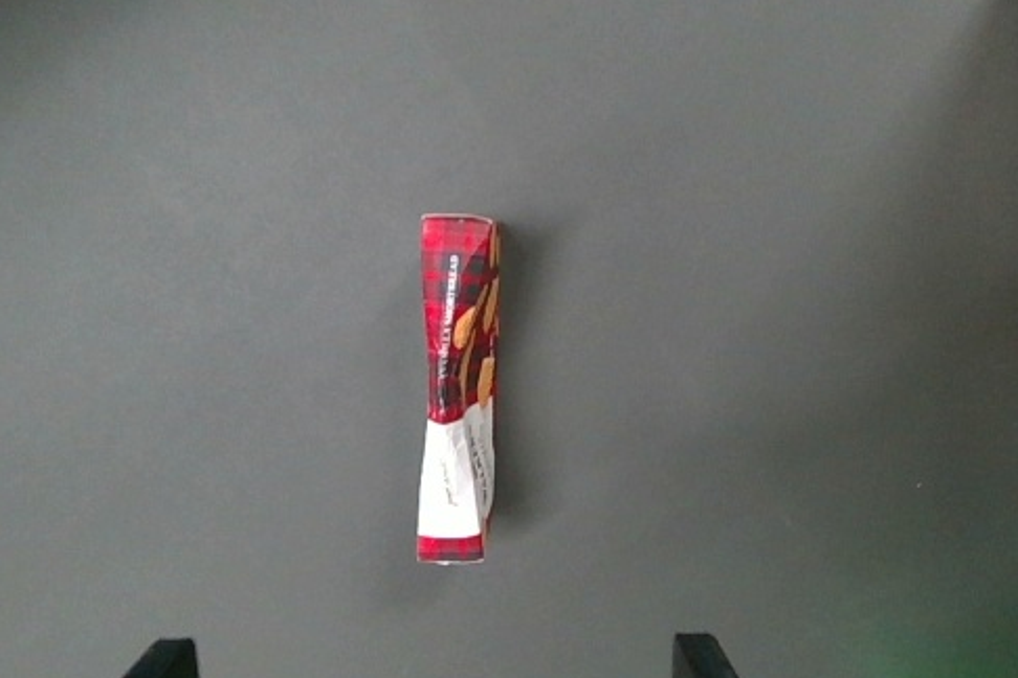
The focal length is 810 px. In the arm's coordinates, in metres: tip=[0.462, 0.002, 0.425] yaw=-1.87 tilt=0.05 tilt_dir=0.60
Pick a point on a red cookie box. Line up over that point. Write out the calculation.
Red cookie box: at (455, 392)
Where the gripper would land: (493, 379)
Error right in the image: about -0.020 m
Error up in the image: about 0.003 m
Image right, in the arm's axes = (cos(yaw), sin(yaw)) = (cos(-1.87), sin(-1.87)) = (-0.295, -0.956)
Image up, in the arm's axes = (-sin(yaw), cos(yaw)) = (0.956, -0.295)
Move = error right * image right + error up * image up = -0.020 * (-0.295, -0.956) + 0.003 * (0.956, -0.295) = (0.009, 0.018) m
Goal = tip + move = (0.462, 0.002) + (0.009, 0.018) = (0.471, 0.020) m
Length of the move = sqrt(0.009^2 + 0.018^2) = 0.02012 m
Lined up to begin with (within 0.02 m)? 0.02012 >= 0.02, so no
